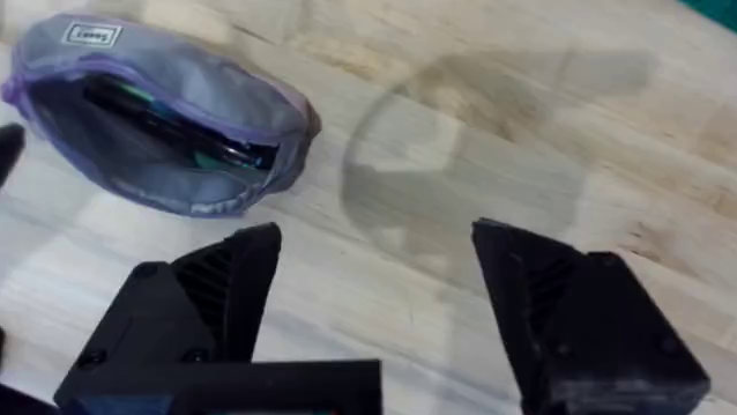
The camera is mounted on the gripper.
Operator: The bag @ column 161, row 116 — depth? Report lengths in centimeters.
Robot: That's 32.5 cm.
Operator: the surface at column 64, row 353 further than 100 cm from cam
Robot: No
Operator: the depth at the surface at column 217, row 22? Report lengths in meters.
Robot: Approximately 0.347 m.
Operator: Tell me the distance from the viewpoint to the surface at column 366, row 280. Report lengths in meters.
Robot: Maybe 0.390 m.
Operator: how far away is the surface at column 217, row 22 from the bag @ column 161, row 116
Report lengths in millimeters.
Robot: Just about 92 mm.
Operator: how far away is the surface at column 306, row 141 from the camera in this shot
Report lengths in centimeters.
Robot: 36.3 cm or so.
